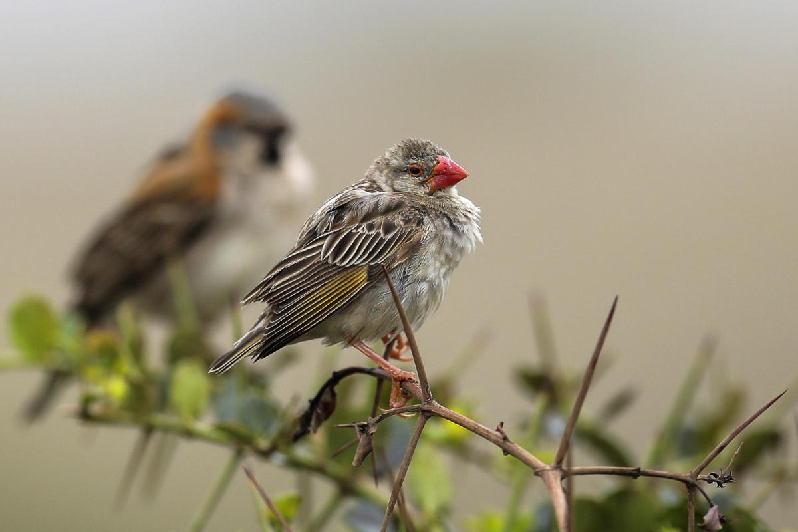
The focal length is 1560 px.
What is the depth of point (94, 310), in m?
0.544
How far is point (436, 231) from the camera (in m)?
0.246
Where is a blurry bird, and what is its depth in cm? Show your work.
Position in the image: (199, 219)
Opposite edges: (26, 412), (290, 130)
Size in the image = √((290 - 26)² + (412 - 130)²) = 386 px
Physical size ≈ 13.5 cm
Distance from the camera = focal length · physical size / size in the image = 1560 · 13.5 / 386 = 54.6 cm
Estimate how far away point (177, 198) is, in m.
0.537
